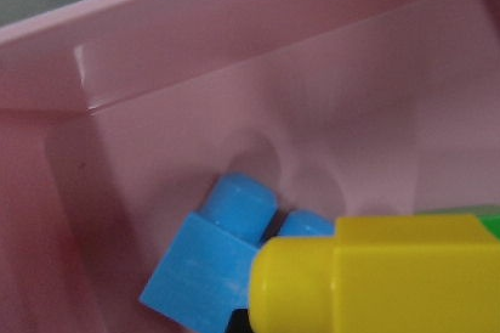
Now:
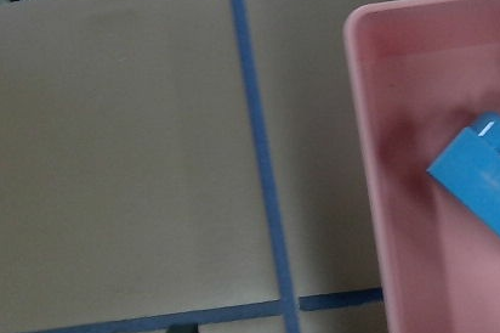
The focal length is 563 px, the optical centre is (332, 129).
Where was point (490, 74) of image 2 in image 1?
[236, 110]
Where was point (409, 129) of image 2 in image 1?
[128, 221]
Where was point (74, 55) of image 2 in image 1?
out of view
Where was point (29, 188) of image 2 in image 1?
out of view
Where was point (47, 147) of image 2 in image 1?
out of view
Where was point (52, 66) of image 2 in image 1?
out of view
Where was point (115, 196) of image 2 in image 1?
out of view
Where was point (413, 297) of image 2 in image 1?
out of view
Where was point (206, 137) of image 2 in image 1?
out of view
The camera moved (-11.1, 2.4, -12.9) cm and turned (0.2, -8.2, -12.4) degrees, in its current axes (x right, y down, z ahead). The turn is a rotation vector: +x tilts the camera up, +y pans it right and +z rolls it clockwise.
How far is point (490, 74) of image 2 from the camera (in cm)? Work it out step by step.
Same point in image 1: (236, 110)
Lens distortion: small
With the camera's turn undone = (236, 110) rotated by (-0.2, 8.2, 12.4) degrees = (323, 101)
Disparity in x = 323 - 490 = -167 px
Pixels from centre = 323 - 332 = -9 px
Depth = (focal length · move right - pixels from centre · move ahead) / disparity = (563 · (-11.1) - (-9) · (-12.9)) / (-167) = (-6249.3 - 116.1) / (-167) = -6365.4 / (-167) = 38.1 cm
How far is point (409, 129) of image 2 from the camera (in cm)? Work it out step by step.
Same point in image 1: (128, 221)
Lens distortion: small
With the camera's turn undone = (128, 221) rotated by (-0.2, 8.2, 12.4) degrees = (200, 184)
Disparity in x = 200 - 409 = -209 px
Pixels from centre = 200 - 332 = -132 px
Depth = (focal length · move right - pixels from centre · move ahead) / disparity = (563 · (-11.1) - (-132) · (-12.9)) / (-209) = (-6249.3 - 1702.8) / (-209) = -7952.1 / (-209) = 38.0 cm
